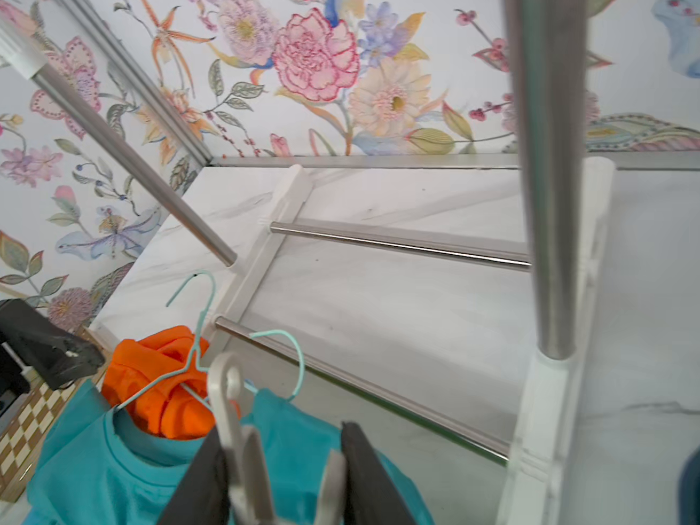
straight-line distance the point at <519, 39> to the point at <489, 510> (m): 0.31
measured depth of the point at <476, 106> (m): 0.49
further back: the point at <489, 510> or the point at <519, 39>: point at <489, 510>
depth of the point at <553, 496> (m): 0.27
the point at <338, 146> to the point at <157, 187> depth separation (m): 0.25
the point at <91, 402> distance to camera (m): 0.36
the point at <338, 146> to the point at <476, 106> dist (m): 0.24
